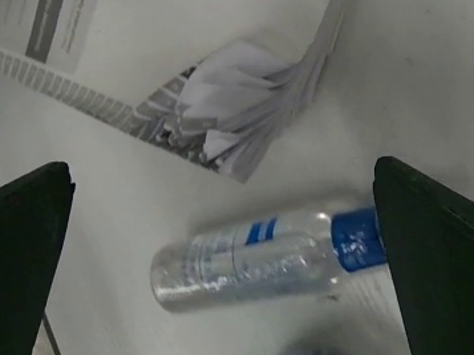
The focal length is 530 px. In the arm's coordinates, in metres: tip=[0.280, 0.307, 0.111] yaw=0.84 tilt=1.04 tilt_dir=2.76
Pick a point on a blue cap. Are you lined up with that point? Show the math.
Blue cap: at (357, 241)
Where the gripper would land, going straight down: (333, 158)
Offset right in the picture ≈ 0.017 m
Offset up in the picture ≈ -0.029 m
Picture right, in the arm's axes = (cos(yaw), sin(yaw)) = (cos(0.84), sin(0.84)) = (0.667, 0.745)
Picture up, in the arm's axes = (-sin(yaw), cos(yaw)) = (-0.745, 0.667)
Move = offset right × picture right + offset up × picture up = 0.017 × (0.667, 0.745) + (-0.029) × (-0.745, 0.667) = (0.033, -0.007) m
New position = tip + move = (0.280, 0.307) + (0.033, -0.007) = (0.313, 0.300) m
Length of the move = √(0.033² + (-0.007)²) = 0.034 m
Lined up (within 0.02 m)? 0.034 ≥ 0.02, so no
